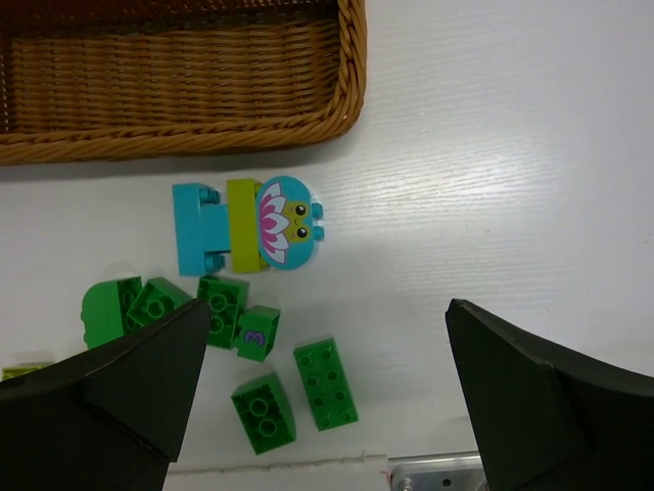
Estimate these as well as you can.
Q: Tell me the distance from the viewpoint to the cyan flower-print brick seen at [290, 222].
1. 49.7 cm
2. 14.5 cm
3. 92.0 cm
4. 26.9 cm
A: 4.
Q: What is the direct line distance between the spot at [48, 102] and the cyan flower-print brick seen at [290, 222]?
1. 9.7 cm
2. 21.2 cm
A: 2.
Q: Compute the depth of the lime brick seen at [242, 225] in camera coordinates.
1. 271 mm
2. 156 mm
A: 1.
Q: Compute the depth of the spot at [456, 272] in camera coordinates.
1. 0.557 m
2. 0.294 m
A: 2.
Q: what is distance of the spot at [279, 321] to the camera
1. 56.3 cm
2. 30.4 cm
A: 2.
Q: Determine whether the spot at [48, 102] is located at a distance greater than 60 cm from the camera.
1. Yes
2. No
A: 2.
